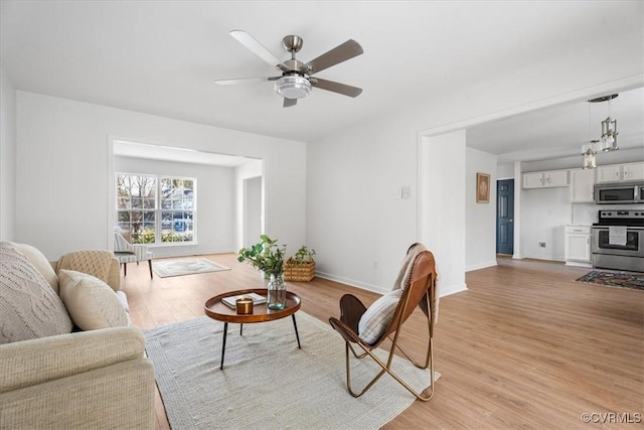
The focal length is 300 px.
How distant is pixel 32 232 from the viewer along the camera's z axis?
352cm

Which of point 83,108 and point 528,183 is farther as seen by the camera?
point 528,183

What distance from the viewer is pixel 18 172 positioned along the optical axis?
11.3ft

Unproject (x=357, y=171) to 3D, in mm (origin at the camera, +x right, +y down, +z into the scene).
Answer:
(571, -692, 4754)

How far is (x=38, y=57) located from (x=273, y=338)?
10.8ft

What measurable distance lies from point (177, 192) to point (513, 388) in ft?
26.9

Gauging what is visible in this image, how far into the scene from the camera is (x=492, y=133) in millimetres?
5285

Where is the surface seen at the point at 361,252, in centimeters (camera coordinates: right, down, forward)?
(63, 59, 469)

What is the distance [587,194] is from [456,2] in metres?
7.01

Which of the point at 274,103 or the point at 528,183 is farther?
the point at 528,183

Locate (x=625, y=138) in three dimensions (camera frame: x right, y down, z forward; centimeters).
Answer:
(581, -146, 570)

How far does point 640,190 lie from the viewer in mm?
5926

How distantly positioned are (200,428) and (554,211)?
873cm

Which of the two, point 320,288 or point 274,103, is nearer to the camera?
point 274,103

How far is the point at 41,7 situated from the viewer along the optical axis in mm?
2012

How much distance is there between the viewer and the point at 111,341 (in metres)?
1.04

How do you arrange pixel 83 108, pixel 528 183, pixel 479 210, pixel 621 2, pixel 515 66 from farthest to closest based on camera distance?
pixel 528 183
pixel 479 210
pixel 83 108
pixel 515 66
pixel 621 2

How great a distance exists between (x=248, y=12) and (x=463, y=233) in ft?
13.6

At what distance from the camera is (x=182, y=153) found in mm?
6840

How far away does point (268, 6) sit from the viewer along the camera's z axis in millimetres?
2006

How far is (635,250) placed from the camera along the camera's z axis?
5793mm

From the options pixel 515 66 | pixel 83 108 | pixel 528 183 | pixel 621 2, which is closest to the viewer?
pixel 621 2

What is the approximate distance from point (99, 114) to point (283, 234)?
3.23m
